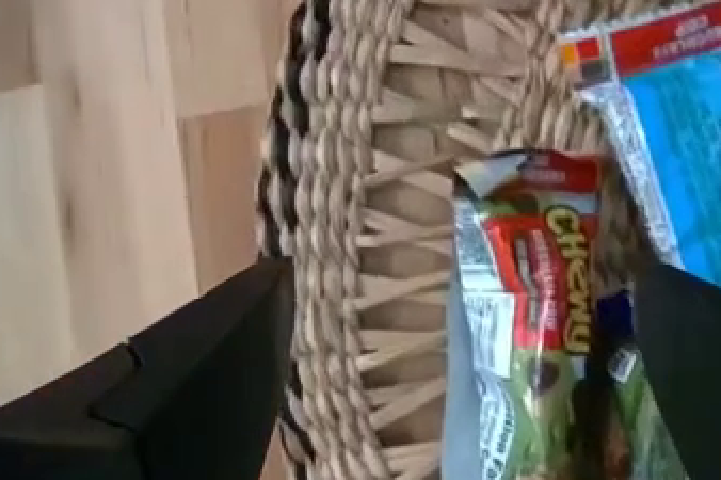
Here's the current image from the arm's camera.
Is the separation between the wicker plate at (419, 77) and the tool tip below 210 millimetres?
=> Yes
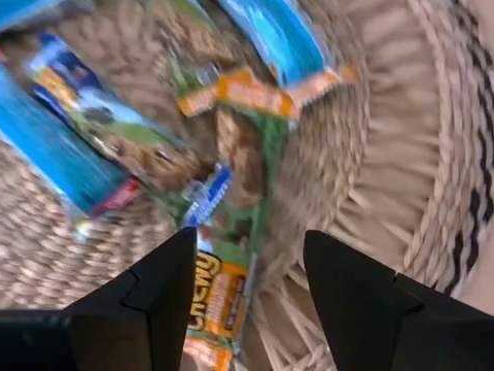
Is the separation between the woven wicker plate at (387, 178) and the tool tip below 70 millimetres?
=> No
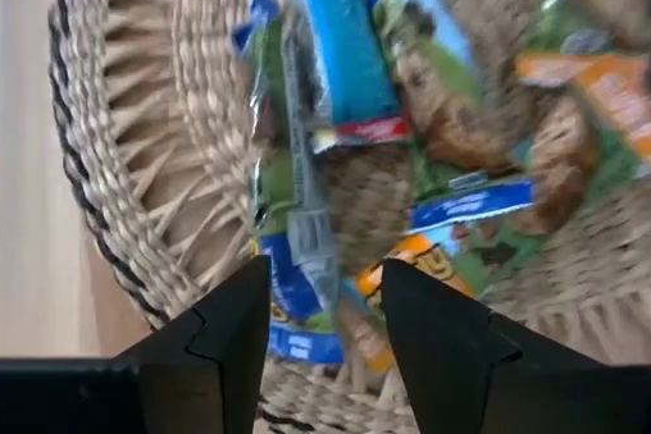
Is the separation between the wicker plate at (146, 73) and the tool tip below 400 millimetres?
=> Yes
